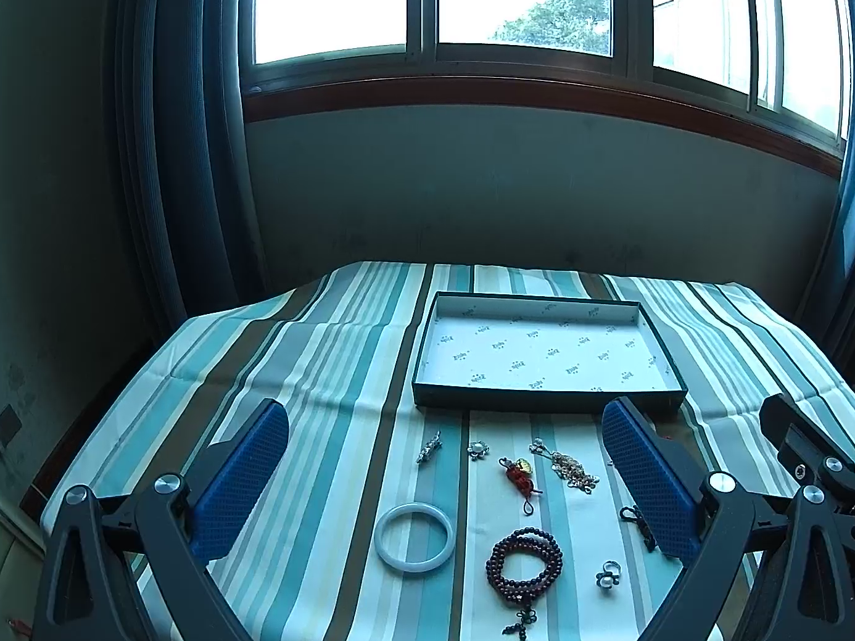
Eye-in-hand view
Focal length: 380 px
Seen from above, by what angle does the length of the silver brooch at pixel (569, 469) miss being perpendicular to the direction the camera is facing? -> 53 degrees.
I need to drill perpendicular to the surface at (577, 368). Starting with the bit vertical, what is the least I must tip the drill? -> 0 degrees.
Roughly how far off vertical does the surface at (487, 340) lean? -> 90 degrees.
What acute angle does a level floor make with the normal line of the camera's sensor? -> 34 degrees.
